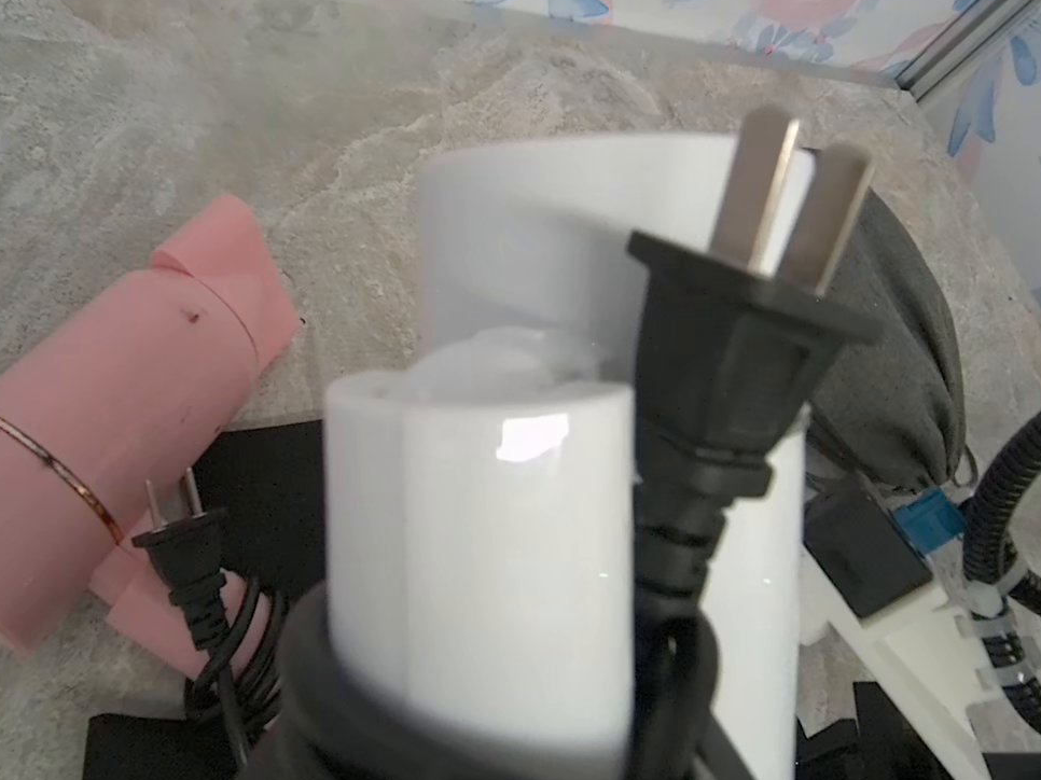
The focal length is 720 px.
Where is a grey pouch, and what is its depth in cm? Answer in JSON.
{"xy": [889, 403], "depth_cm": 42.5}
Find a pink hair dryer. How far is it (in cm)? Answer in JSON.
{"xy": [5, 511], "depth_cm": 20.8}
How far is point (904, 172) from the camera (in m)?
0.662
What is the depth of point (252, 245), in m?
0.294
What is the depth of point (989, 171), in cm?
75.1
